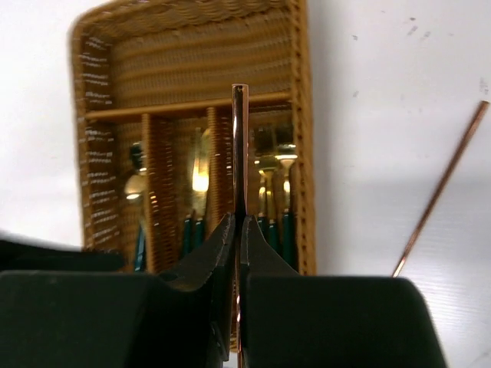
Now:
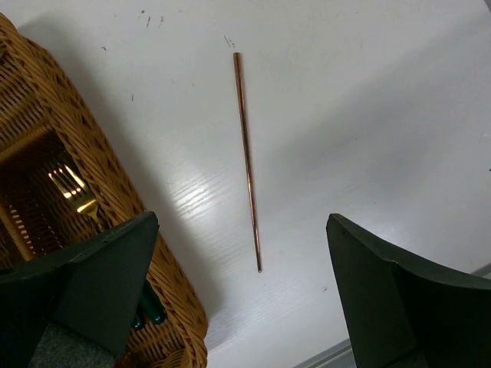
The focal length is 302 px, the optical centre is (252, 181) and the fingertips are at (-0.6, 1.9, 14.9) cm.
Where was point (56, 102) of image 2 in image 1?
[305, 76]
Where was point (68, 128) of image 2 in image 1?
[304, 103]
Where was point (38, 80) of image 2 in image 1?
[303, 52]
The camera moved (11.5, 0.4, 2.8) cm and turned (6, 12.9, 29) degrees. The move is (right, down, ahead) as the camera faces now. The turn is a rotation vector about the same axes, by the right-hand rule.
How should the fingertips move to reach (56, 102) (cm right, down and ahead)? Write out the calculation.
Match in image 1: (305, 76)
Lens distortion: small
Without the rotation = (305, 76) rotated by (-6, -12.9, -29) degrees = (191, 113)
Parallax in x = 191 - 56 = 135 px
Pixels from centre = 191 - 252 = -61 px
Depth = (focal length × move right - pixels from centre × move ahead) / parallax = (302 × 11.5 - (-61) × 2.8) / 135 = (3473 - (-170.8)) / 135 = 3643.8 / 135 = 27.0 cm
Right of the camera ≈ -17.8 cm
Down from the camera ≈ -7.2 cm
From the fingertips = (right, down, depth) - fingertips = (-17.8, -7.2, 27.0) - (-0.6, 1.9, 14.9) = (-17.2, -9.1, 12.1) cm
Would the fingertips close on that exact spot? no
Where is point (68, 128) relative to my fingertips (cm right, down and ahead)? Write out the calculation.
Match in image 1: (304, 103)
Lens distortion: small
Without the rotation = (304, 103) rotated by (-6, -12.9, -29) degrees = (202, 137)
Parallax in x = 202 - 68 = 134 px
Pixels from centre = 202 - 252 = -50 px
Depth = (focal length × move right - pixels from centre × move ahead) / parallax = (302 × 11.5 - (-50) × 2.8) / 134 = (3473 - (-140)) / 134 = 3613 / 134 = 27.0 cm
Right of the camera ≈ -16.7 cm
Down from the camera ≈ -4.8 cm
From the fingertips = (right, down, depth) - fingertips = (-16.7, -4.8, 27.0) - (-0.6, 1.9, 14.9) = (-16.1, -6.7, 12.1) cm
Would the fingertips close on that exact spot? no
